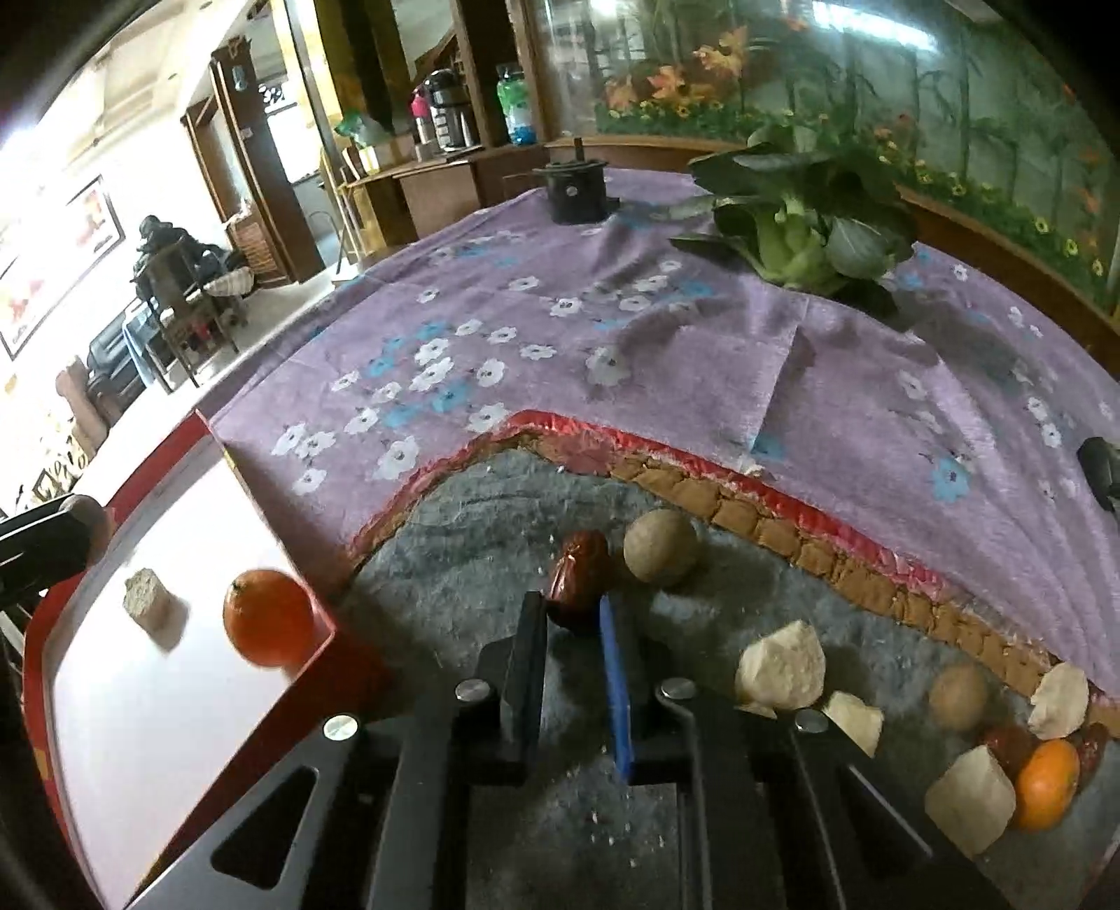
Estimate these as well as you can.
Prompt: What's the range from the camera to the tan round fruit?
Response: approximately 4.7 in

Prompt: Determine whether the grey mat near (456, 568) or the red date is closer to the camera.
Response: the red date

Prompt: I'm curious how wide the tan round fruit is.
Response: approximately 0.9 in

